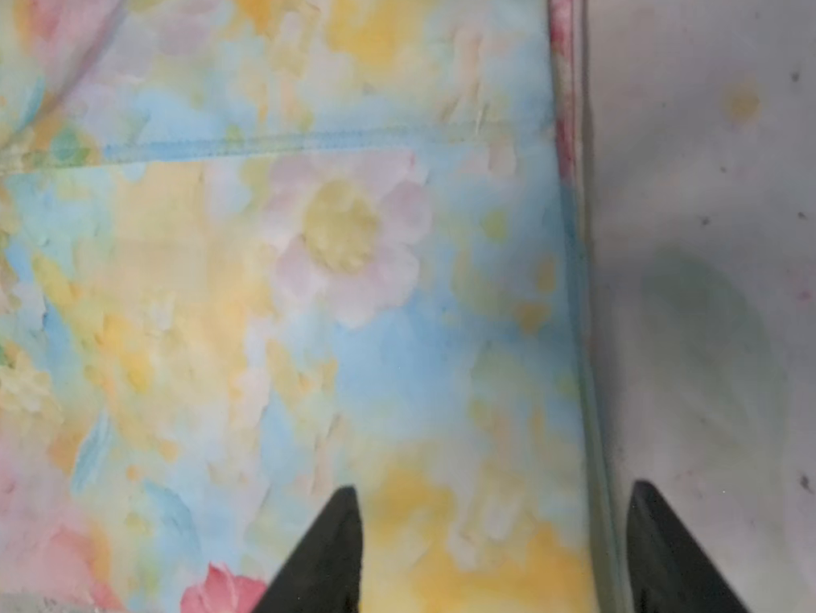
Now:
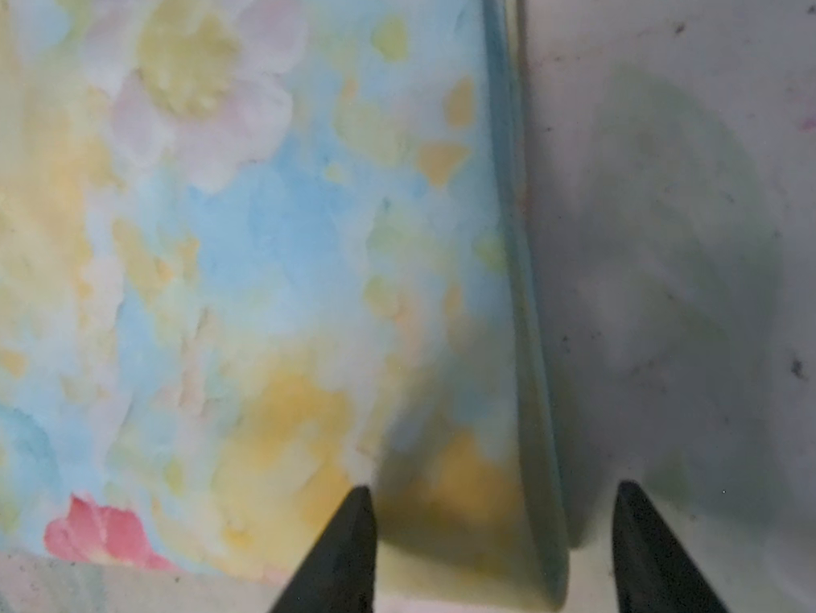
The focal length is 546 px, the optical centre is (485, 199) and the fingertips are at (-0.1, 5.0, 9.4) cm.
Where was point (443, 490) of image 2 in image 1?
[529, 572]
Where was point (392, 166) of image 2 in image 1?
[493, 316]
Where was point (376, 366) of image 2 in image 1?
[475, 468]
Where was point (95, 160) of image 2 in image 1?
[259, 296]
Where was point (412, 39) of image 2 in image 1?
[510, 226]
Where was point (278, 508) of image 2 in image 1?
[393, 582]
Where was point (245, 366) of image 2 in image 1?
[368, 462]
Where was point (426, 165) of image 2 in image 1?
[519, 317]
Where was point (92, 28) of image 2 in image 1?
[268, 201]
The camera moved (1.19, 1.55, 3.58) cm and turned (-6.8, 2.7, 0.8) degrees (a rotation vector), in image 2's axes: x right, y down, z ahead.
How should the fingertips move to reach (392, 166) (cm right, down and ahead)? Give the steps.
In image 1: (493, 316)
Lens distortion: small, but non-square pixels can throw off triangulation
Estimated depth ~ 10.0 cm
Right of the camera = (x - centre x) * depth / focal length = (392 - 485) * 10.0 / 546 = -1.7 cm
Down from the camera = (y - centre y) * depth / focal length = (166 - 199) * 10.0 / 546 = -0.6 cm
From the fingertips = (right, down, depth) - fingertips = (-1.7, -0.6, 10.0) - (-0.1, 5.0, 9.4) = (-1.6, -5.6, 0.6) cm
Would the fingertips close on that exact spot? no
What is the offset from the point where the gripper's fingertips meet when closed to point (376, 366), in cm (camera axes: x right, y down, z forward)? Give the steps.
In image 1: (475, 468)
Lens distortion: small
Without the rotation = (475, 468) rotated by (6.8, -2.7, -0.8) degrees = (453, 392)
Parallax in x = 453 - 376 = 77 px
Pixels from centre = 453 - 485 = -32 px
Depth = (focal length * move right - pixels from centre * move ahead) / parallax = (546 * 1.19 - (-32) * 3.58) / 77 = (649.74 - (-114.56)) / 77 = 764.3 / 77 = 9.9 cm
Right of the camera = (x - centre x) * depth / focal length = (376 - 485) * 9.9 / 546 = -2.0 cm
Down from the camera = (y - centre y) * depth / focal length = (366 - 199) * 9.9 / 546 = 3.0 cm
From the fingertips = (right, down, depth) - fingertips = (-2.0, 3.0, 9.9) - (-0.1, 5.0, 9.4) = (-1.9, -2.0, 0.5) cm
Would the fingertips close on that exact spot? maybe
